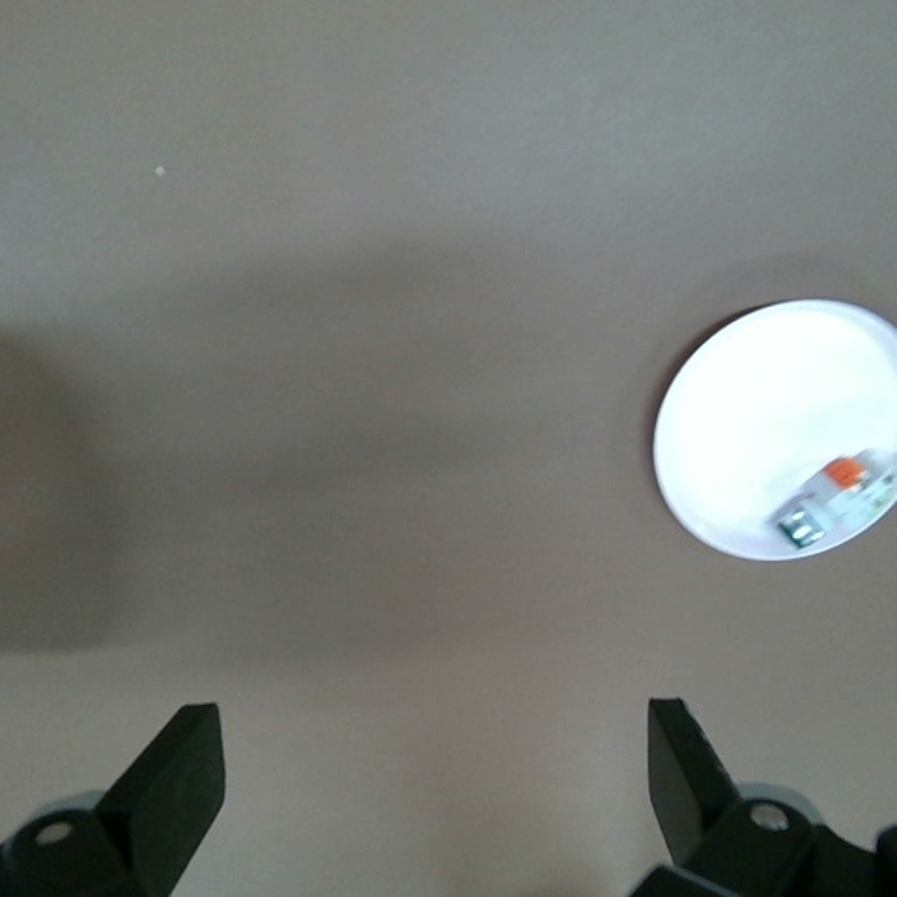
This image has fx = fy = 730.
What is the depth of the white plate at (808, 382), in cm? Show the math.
Actual size ≈ 18.8 cm
Opposite edges: (692, 530), (894, 328)
Apparent size = √((894 − 692)² + (530 − 328)²) = 286 px
Distance from the camera = focal length × actual size / apparent size = 730 × 18.8 / 286 = 48.0 cm
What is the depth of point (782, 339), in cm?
48.0
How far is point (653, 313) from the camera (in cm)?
48.1
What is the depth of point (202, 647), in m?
0.568
